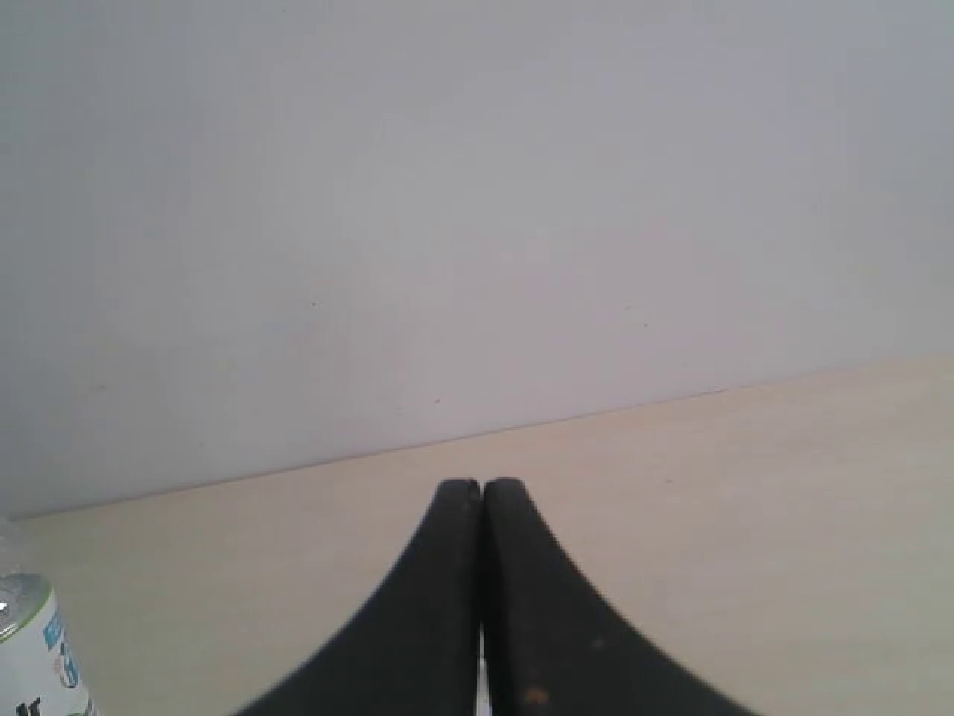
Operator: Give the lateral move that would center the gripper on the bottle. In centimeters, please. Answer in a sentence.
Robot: It's 19.0 cm left.
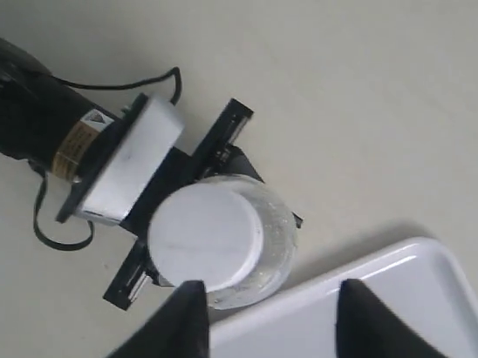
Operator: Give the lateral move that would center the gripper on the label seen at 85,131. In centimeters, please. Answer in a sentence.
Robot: It's 11.6 cm left.
